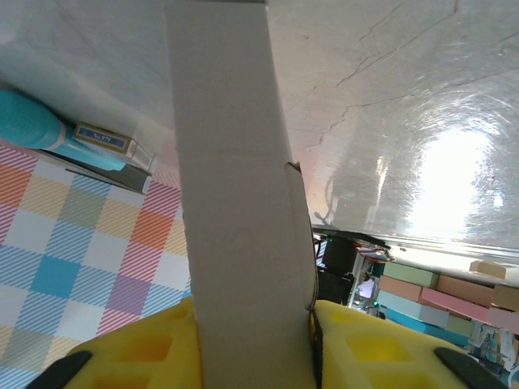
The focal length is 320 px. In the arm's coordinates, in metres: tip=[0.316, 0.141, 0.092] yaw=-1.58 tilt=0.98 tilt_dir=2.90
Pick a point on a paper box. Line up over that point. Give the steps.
Paper box: pixel (253, 271)
Going straight down, the gripper lands at: (339, 66)
Offset right in the picture ~ -0.006 m
Offset up in the picture ~ 0.019 m, after correcting for the viewing angle (in raw pixels, the point is below the landing spot)
Picture right, in the arm's axes = (cos(yaw), sin(yaw)) = (cos(-1.58), sin(-1.58)) = (-0.009, -1.000)
Picture up, in the arm's axes = (-sin(yaw), cos(yaw)) = (1.000, -0.009)
Move = offset right * picture right + offset up * picture up = -0.006 * (-0.009, -1.000) + 0.019 * (1.000, -0.009) = (0.019, 0.006) m
New position = tip + move = (0.316, 0.141) + (0.019, 0.006) = (0.335, 0.147) m
Distance to move = sqrt(0.019**2 + 0.006**2) = 0.01992 m
Already lined up (within 0.02 m)? 0.01992 < 0.02, so yes
